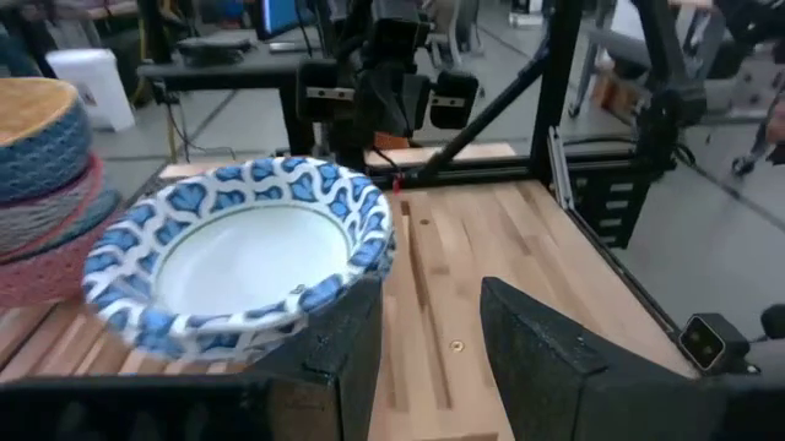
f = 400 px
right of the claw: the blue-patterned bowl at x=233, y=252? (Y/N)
N

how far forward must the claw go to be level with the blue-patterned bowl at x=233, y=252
Roughly 17.9 centimeters ahead of the tips.

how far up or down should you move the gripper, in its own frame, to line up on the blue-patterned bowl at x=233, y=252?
Move 6.8 centimeters down.

